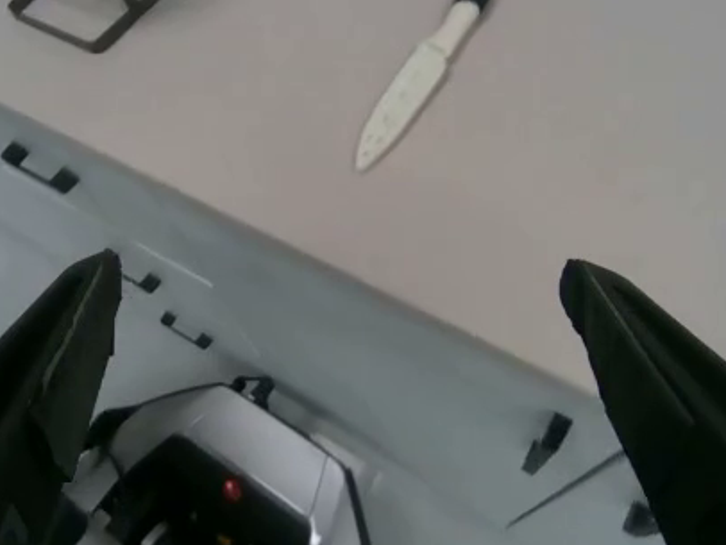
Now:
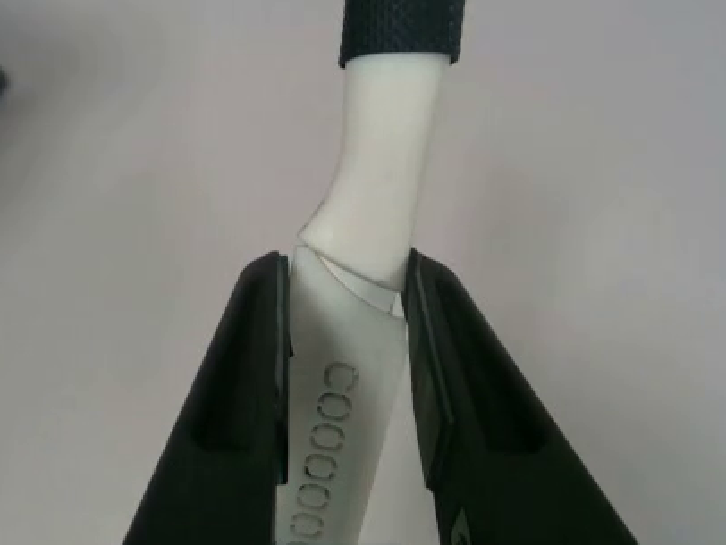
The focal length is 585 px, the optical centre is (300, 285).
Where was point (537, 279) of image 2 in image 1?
[587, 14]
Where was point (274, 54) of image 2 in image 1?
out of view
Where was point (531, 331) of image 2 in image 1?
[582, 44]
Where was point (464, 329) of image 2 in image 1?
on the gripper
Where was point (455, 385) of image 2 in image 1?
on the gripper
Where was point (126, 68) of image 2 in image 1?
out of view
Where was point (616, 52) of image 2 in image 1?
out of view
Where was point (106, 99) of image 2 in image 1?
out of view
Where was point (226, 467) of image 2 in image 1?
on the gripper
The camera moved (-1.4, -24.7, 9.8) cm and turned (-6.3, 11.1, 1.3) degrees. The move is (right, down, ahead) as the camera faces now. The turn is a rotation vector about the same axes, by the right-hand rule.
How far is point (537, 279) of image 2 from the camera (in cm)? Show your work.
In image 1: (587, 14)
Lens distortion: small
Without the rotation = (587, 14) rotated by (6.3, -11.1, -1.3) degrees = (462, -50)
Disparity in y = -50 − 279 = -329 px
Pixels from centre = -50 − 285 = -335 px
Depth = (focal length × move down − pixels from centre × move ahead) / disparity = (585 × (-24.7) − (-335) × 9.8) / (-329) = (-14449.5 − (-3283)) / (-329) = -11166.5 / (-329) = 33.9 cm
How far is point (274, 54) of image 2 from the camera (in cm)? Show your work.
In image 1: out of view, so can't triangulate
Estimated depth ≈ 38.3 cm
